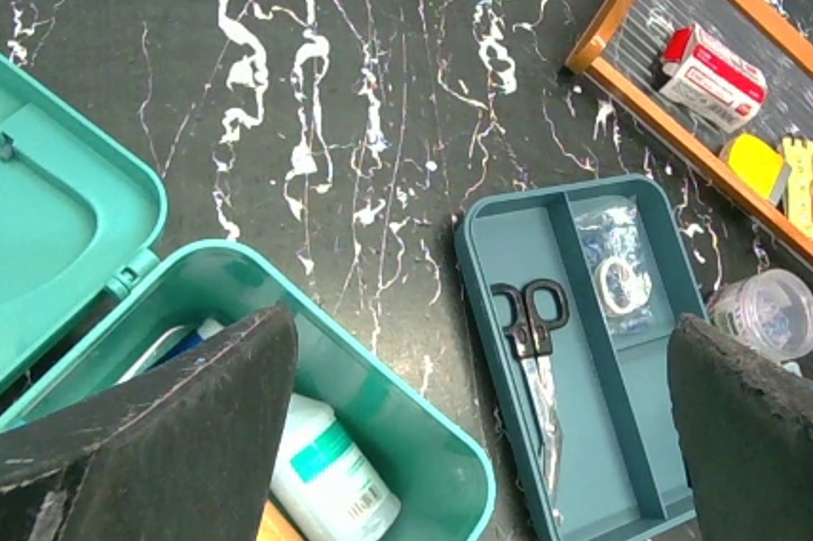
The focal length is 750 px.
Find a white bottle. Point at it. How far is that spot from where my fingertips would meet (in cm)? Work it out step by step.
Where the fingertips would meet: pixel (477, 329), depth ≈ 14.9 cm
White bottle: pixel (329, 486), depth ≈ 34.0 cm
Forward = object depth - fingertip depth = 34.0 - 14.9 = 19.1 cm
Right of the fingertips ≈ -7.0 cm
Down from the fingertips ≈ 9.6 cm
Distance = √(forward² + right² + down²) = √(19.1² + (-7.0)² + 9.6²) = 22.5 cm
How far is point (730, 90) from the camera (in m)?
0.55
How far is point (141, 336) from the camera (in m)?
0.33
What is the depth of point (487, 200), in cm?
44.2
